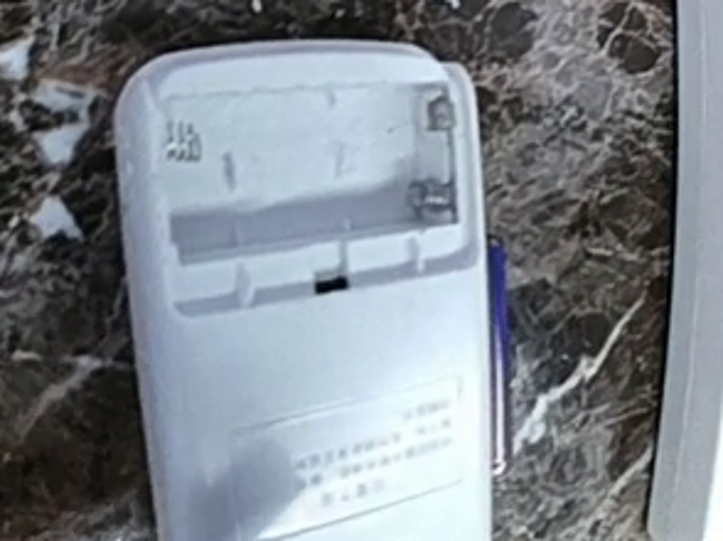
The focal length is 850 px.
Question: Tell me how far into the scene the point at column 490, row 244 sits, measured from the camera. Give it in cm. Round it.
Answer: 14 centimeters

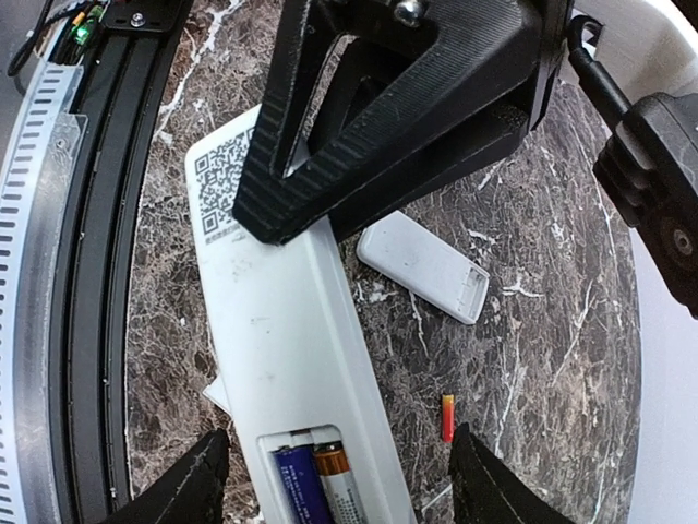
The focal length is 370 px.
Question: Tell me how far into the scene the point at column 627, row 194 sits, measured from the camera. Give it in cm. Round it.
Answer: 7 centimeters

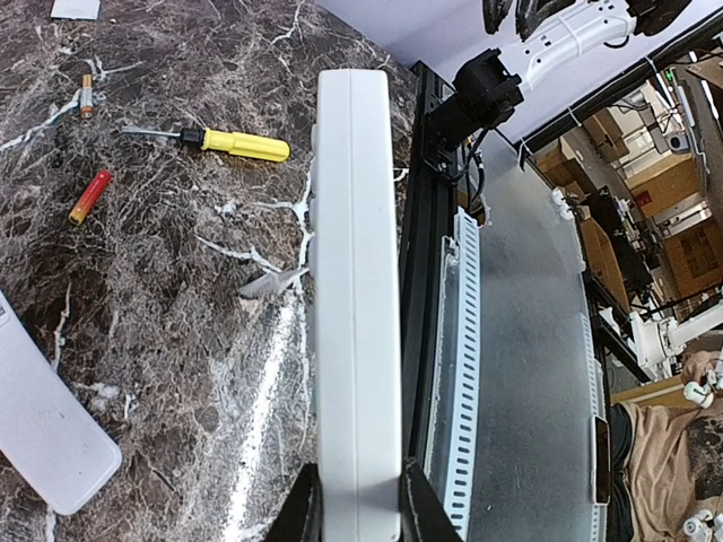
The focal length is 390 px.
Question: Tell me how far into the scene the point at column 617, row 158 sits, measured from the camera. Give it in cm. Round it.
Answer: 389 centimeters

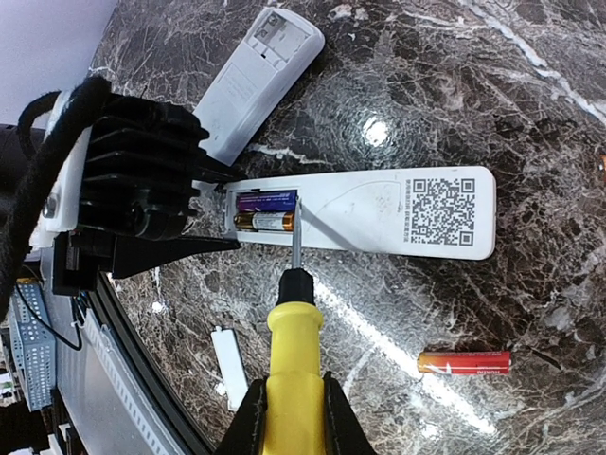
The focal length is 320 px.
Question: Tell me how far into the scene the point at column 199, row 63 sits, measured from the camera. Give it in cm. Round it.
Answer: 25 centimeters

